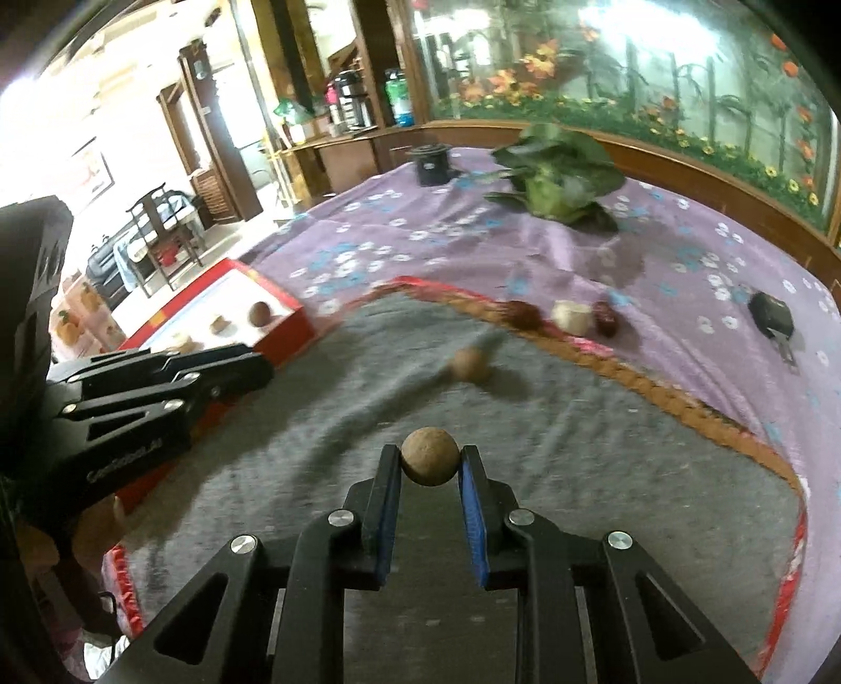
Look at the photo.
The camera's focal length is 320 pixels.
Input: Identify the one closer to the camera: the purple flowered cloth located at [681, 269] or the brown round fruit located at [430, 452].
Output: The brown round fruit
Input: What is the direct line distance between the purple flowered cloth located at [681, 269] and the brown round fruit located at [430, 452]? Report lengths in cm. Say it as you would aloud.
Output: Thirty-three centimetres
Input: Teleop here, how wide is the brown round fruit located at [430, 452] so I can set the jaws? Report lengths in cm. Say it as you would aloud.
Output: Two centimetres
